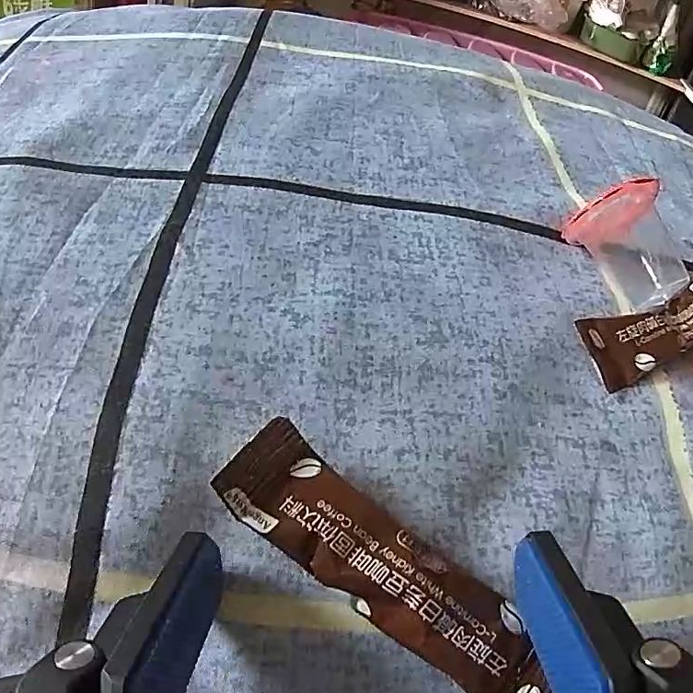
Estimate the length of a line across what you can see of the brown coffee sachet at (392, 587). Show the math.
Actual size ~ 2.1 cm
Endpoints: (368, 617), (428, 545)
Size in pixels = sqrt((428 - 368)**2 + (617 - 545)**2) = 94 px
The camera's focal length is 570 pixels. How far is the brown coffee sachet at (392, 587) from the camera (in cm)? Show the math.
Depth = focal length * actual size / size in pixels = 570 * 2.1 / 94 = 12.7 cm
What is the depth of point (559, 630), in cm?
9.0
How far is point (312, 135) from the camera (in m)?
0.236
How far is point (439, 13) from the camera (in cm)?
97.1
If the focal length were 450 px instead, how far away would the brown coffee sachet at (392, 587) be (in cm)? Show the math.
Depth = focal length * actual size / size in pixels = 450 * 2.1 / 94 = 10.1 cm
